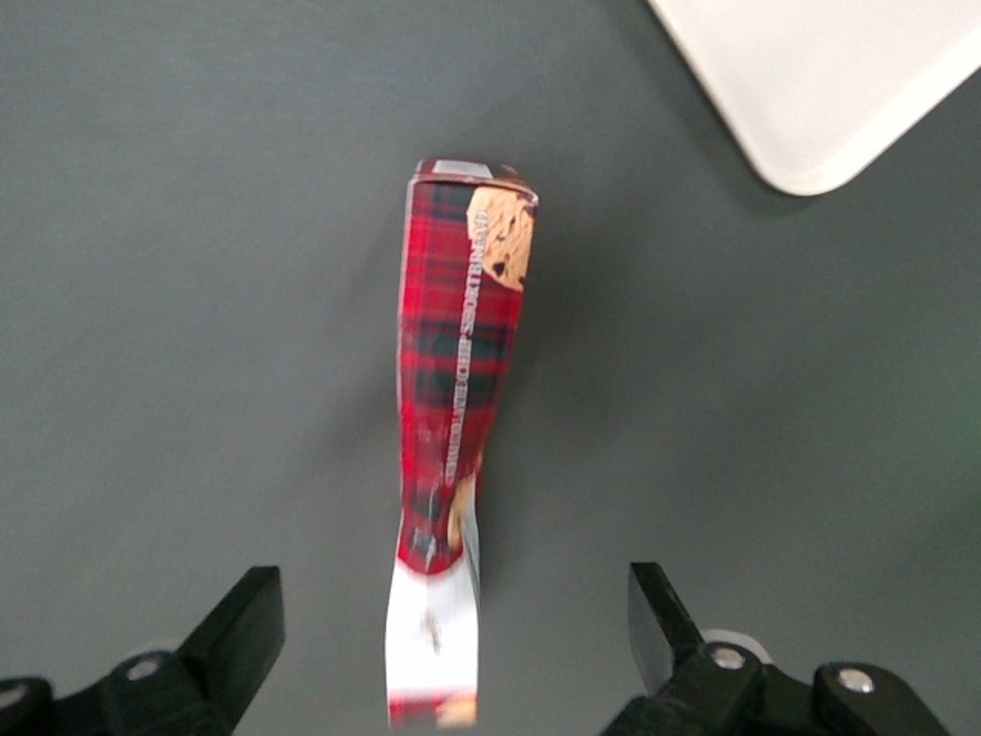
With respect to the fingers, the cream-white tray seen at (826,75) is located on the right.
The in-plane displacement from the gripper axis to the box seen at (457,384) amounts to 0.2 centimetres left and 3.7 centimetres up.
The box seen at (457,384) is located 8.5 centimetres from the end effector's fingertips.
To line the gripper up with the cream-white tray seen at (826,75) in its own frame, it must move 16.9 centimetres up.
